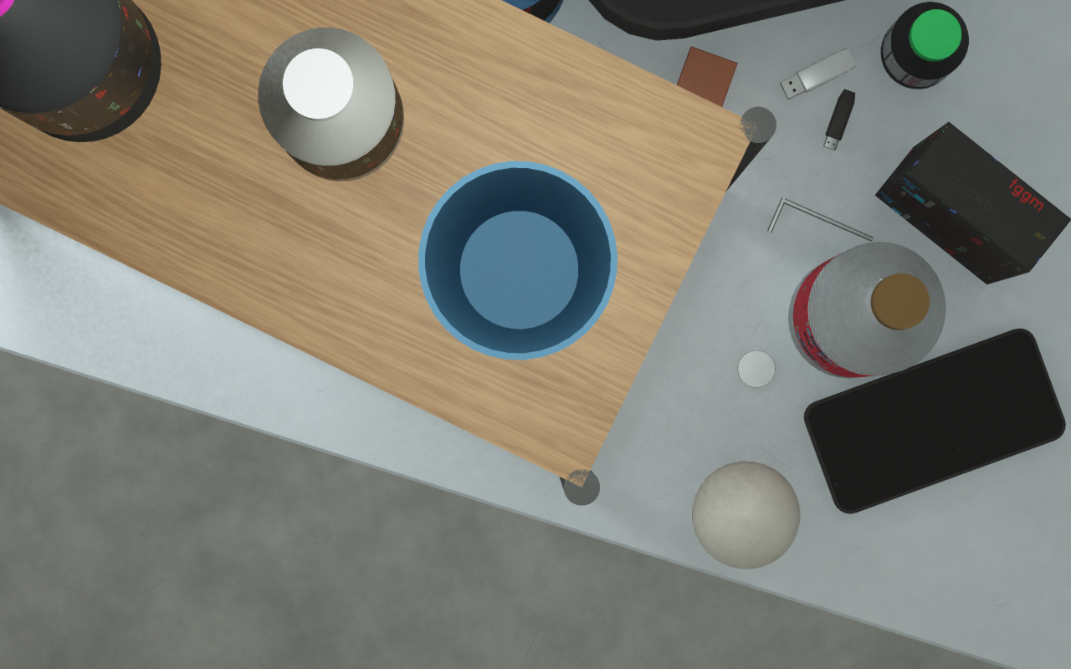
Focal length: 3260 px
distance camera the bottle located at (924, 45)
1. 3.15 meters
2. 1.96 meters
2.
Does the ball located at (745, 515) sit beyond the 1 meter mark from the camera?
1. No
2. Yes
2.
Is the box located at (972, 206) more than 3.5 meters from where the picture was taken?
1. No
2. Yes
1.
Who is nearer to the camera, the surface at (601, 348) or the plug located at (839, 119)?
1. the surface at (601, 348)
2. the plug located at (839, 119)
1.
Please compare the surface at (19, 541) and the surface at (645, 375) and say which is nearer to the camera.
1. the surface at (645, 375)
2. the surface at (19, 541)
1.
